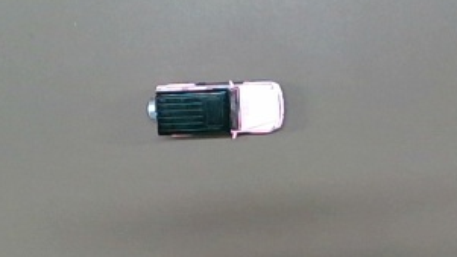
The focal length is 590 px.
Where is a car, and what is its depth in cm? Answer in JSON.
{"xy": [187, 108], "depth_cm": 56.4}
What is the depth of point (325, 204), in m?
0.62
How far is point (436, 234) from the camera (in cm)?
62.6
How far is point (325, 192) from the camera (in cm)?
61.9
